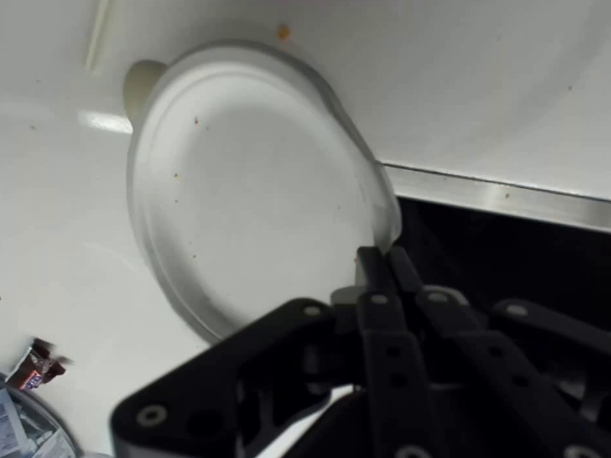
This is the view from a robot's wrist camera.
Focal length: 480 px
(1) Say which is nearer to the lens: the counter at (x=67, y=237) or the white plate at (x=262, y=190).
Solution: Looks like the white plate.
(2) Which is further off, the surface at (x=98, y=261) or the bin at (x=574, y=210)?
Solution: The surface at (x=98, y=261), by depth.
(3) The surface at (x=0, y=393) is it farther from camera than the surface at (x=219, y=159)? True or false?
Solution: True.
